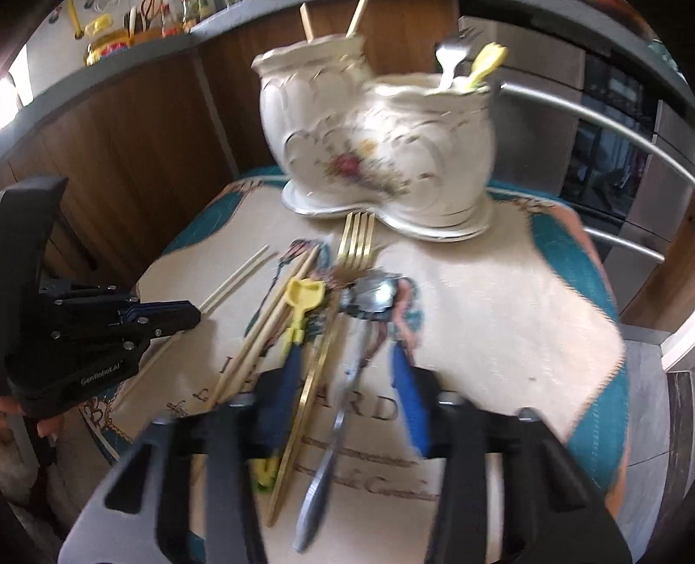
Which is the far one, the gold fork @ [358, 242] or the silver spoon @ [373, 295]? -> The gold fork.
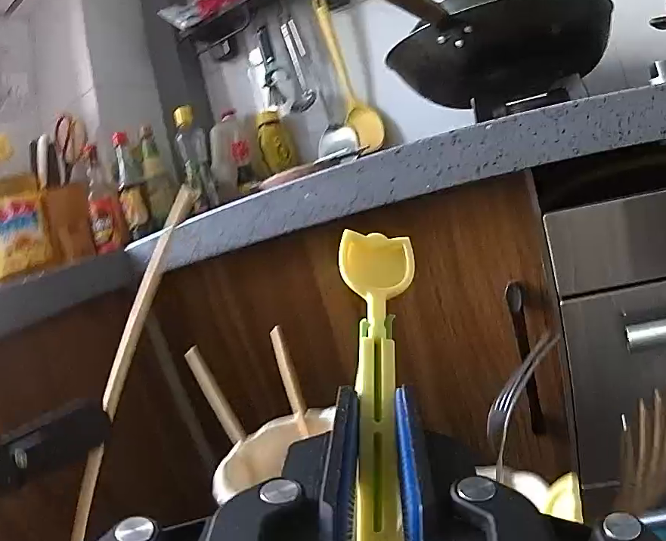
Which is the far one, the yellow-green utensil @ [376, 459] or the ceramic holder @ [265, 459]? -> The ceramic holder.
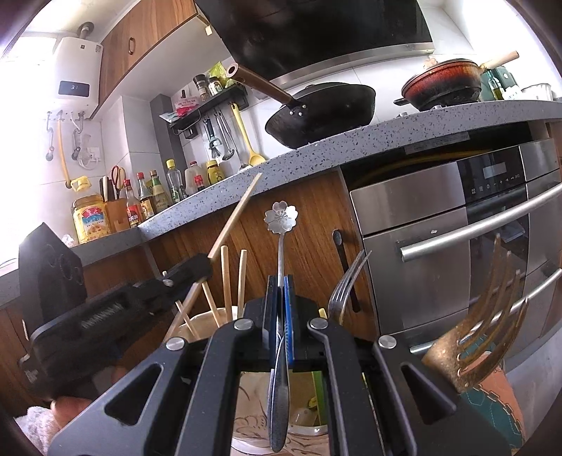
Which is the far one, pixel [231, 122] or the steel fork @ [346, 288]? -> Pixel [231, 122].
